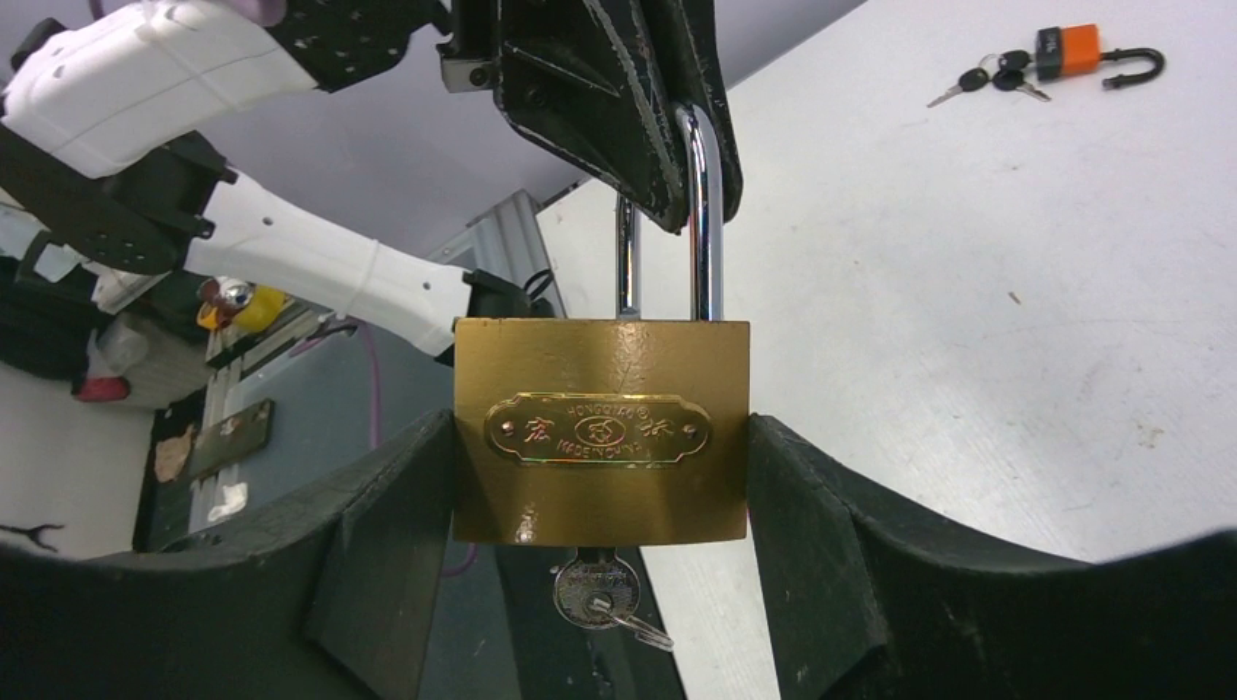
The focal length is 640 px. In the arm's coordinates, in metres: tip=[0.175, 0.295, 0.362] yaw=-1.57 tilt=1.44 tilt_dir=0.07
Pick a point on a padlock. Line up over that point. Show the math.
Padlock: at (598, 401)
Going straight down, the gripper lands at: (601, 426)
Error right in the picture ≈ 0.005 m
Error up in the picture ≈ 0.000 m
Picture right, in the arm's axes = (cos(yaw), sin(yaw)) = (cos(-1.57), sin(-1.57)) = (0.001, -1.000)
Picture up, in the arm's axes = (-sin(yaw), cos(yaw)) = (1.000, 0.001)
Move = error right * picture right + error up * picture up = 0.005 * (0.001, -1.000) + 0.000 * (1.000, 0.001) = (0.000, -0.005) m
Goal = tip + move = (0.175, 0.295) + (0.000, -0.005) = (0.175, 0.290) m
Length of the move = sqrt(0.000^2 + (-0.005)^2) = 0.005 m
Lined up before the move (within 0.02 m)? 0.005 < 0.02, so yes
